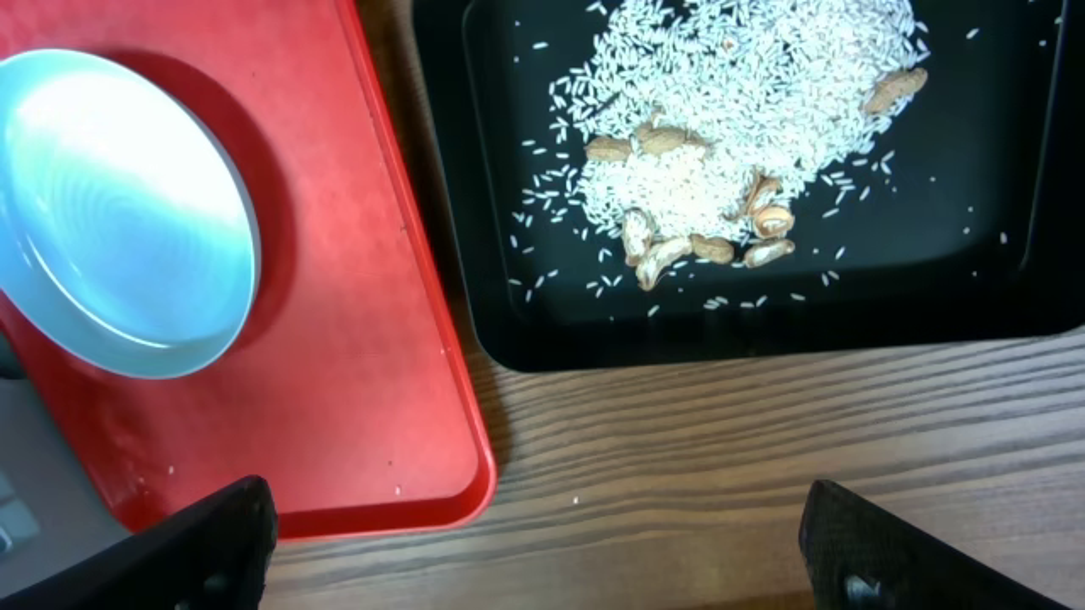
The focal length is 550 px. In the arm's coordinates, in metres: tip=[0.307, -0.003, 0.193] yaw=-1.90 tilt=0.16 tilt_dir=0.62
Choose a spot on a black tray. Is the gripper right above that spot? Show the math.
Black tray: at (936, 287)
Where the gripper would land: (590, 245)
Gap right in the picture ≈ 0.166 m
Gap up in the picture ≈ -0.013 m
Picture right, in the arm's axes = (cos(yaw), sin(yaw)) = (cos(-1.90), sin(-1.90)) = (-0.323, -0.946)
Picture up, in the arm's axes = (-sin(yaw), cos(yaw)) = (0.946, -0.323)
Move = gap right × picture right + gap up × picture up = 0.166 × (-0.323, -0.946) + (-0.013) × (0.946, -0.323) = (-0.066, -0.153) m
New position = tip + move = (0.307, -0.003) + (-0.066, -0.153) = (0.241, -0.156) m
Distance to move = √((-0.066)² + (-0.153)²) = 0.167 m
Lined up (within 0.02 m)? 0.167 ≥ 0.02, so no
